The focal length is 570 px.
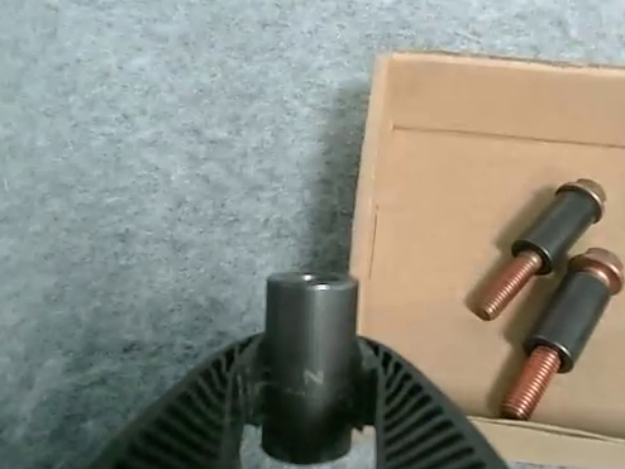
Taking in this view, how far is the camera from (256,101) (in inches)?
11.46

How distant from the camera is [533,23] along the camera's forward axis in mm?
324

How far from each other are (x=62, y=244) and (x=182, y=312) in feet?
0.20

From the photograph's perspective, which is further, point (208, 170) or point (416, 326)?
point (208, 170)

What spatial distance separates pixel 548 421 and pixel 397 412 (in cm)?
11.2

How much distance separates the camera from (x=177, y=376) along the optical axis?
0.20 metres

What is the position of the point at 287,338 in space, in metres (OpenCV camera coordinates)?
(-0.005, 0.021, 0.113)

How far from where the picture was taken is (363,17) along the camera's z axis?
0.33 m

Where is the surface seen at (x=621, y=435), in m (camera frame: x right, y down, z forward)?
(0.102, 0.066, 0.183)

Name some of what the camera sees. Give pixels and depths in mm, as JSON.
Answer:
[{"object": "cardboard box", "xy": [526, 103], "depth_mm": 251}, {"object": "dark sleeve", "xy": [313, 317], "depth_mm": 112}]

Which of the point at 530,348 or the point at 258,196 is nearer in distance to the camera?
the point at 530,348

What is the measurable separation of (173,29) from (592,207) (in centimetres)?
24.0

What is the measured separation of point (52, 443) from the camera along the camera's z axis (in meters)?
0.19

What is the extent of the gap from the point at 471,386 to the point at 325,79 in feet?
0.58

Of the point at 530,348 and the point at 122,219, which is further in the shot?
the point at 122,219

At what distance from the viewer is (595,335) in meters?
0.20

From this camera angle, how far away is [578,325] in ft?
0.63

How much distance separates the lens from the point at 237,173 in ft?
0.86
